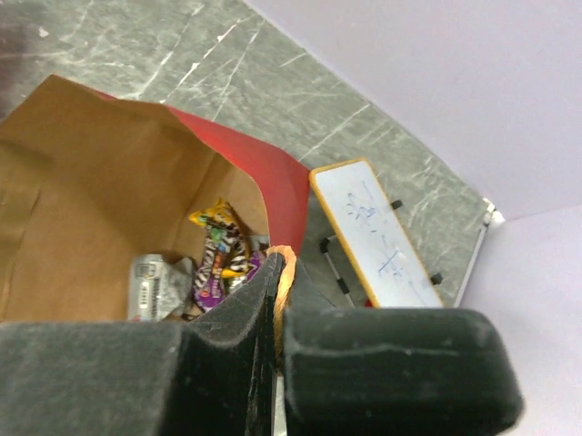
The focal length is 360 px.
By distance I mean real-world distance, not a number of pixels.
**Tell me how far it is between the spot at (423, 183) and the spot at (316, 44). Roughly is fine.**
roughly 32 cm

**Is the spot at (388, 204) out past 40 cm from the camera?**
yes

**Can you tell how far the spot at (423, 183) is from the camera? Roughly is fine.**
roughly 68 cm

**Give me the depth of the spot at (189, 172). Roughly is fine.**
roughly 48 cm

